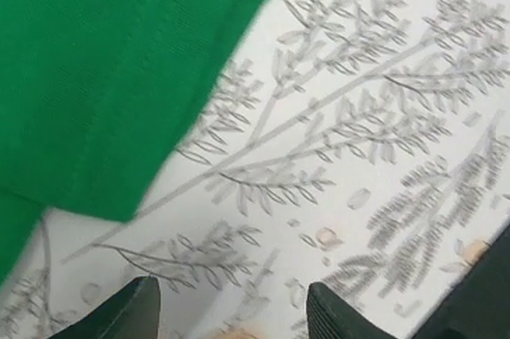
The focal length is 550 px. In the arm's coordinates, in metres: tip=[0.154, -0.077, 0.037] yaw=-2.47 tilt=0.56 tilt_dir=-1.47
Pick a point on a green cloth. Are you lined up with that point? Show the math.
Green cloth: at (13, 50)
Going straight down, the gripper lands at: (202, 250)
Gap right in the image ~ -0.047 m
Gap up in the image ~ 0.063 m
Image right, in the arm's axes = (cos(yaw), sin(yaw)) = (cos(-2.47), sin(-2.47)) = (-0.783, -0.622)
Image up, in the arm's axes = (-sin(yaw), cos(yaw)) = (0.622, -0.783)
Move = gap right * image right + gap up * image up = -0.047 * (-0.783, -0.622) + 0.063 * (0.622, -0.783) = (0.076, -0.020) m
Goal = tip + move = (0.154, -0.077) + (0.076, -0.020) = (0.230, -0.097) m
Length of the move = sqrt(0.076**2 + (-0.020)**2) = 0.079 m
Lined up (within 0.02 m)? 0.079 >= 0.02, so no
